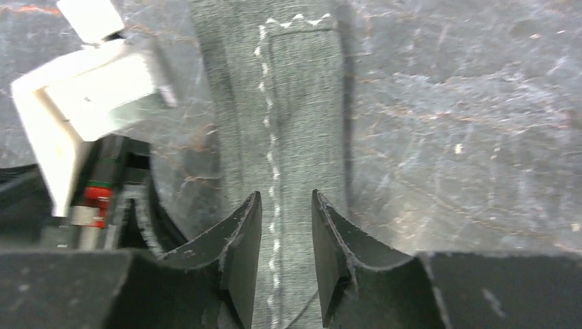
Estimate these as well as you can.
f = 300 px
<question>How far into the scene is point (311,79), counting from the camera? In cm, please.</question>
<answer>approx. 18.2 cm</answer>
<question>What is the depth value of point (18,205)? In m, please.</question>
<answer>approx. 0.130 m</answer>
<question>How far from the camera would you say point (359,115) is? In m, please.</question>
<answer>approx. 0.194 m</answer>
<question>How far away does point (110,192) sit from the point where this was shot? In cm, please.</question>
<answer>approx. 13.2 cm</answer>
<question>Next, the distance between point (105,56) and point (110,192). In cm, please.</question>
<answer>approx. 5.9 cm</answer>
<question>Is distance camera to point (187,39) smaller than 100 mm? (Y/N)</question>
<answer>N</answer>
